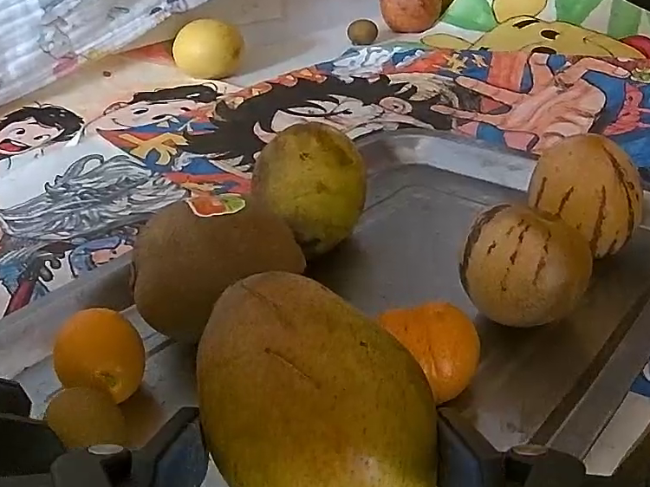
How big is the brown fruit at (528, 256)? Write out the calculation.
Actual size ≈ 3.9 cm
Edges: (502, 324), (545, 216)
Size in the image = √((545 - 502)² + (324 - 216)²) = 116 px
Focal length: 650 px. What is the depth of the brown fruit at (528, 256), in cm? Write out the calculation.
Depth = focal length · actual size / size in the image = 650 · 3.9 / 116 = 21.9 cm
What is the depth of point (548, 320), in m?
0.214
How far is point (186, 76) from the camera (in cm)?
54.5
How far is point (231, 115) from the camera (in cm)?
45.4
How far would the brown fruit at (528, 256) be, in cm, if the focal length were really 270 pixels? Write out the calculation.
Depth = focal length · actual size / size in the image = 270 · 3.9 / 116 = 9.1 cm
